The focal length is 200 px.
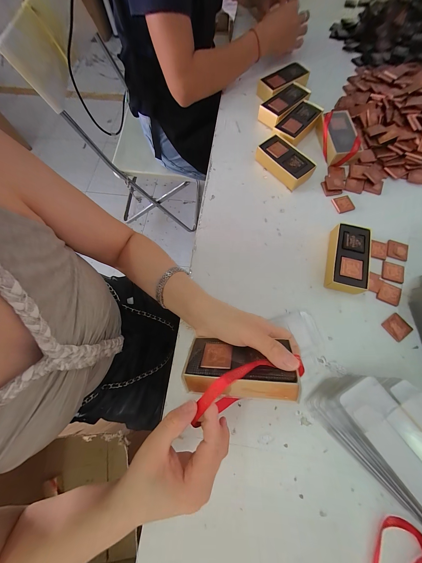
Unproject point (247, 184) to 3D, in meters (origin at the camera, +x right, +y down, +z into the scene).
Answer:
(0.076, -0.201, 0.418)

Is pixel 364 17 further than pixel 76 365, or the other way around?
pixel 364 17

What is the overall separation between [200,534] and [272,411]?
0.170m

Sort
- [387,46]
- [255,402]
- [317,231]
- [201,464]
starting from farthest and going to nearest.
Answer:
[387,46] → [317,231] → [255,402] → [201,464]

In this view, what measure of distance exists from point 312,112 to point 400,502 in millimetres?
661

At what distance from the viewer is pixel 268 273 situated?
1.177 ft

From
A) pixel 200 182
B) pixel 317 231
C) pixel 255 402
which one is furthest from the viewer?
pixel 200 182

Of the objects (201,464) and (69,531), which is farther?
(69,531)

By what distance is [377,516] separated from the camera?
0.253 meters

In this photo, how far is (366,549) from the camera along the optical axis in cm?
24.5

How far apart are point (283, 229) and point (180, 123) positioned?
0.493m

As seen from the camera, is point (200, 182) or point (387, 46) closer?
point (387, 46)

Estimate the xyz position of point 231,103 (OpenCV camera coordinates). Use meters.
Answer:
(0.050, -0.431, 0.487)

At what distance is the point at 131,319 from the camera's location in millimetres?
453

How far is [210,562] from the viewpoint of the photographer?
244 millimetres

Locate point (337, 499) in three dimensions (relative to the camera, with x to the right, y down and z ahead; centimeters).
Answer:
(16.4, 28.3, 26.0)

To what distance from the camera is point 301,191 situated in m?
0.411

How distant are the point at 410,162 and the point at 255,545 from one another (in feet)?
2.214

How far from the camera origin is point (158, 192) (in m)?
1.376

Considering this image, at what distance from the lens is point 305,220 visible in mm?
385

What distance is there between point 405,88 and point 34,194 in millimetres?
720

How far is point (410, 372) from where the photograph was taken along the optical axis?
11.99 inches

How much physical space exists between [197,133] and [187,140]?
0.184 ft
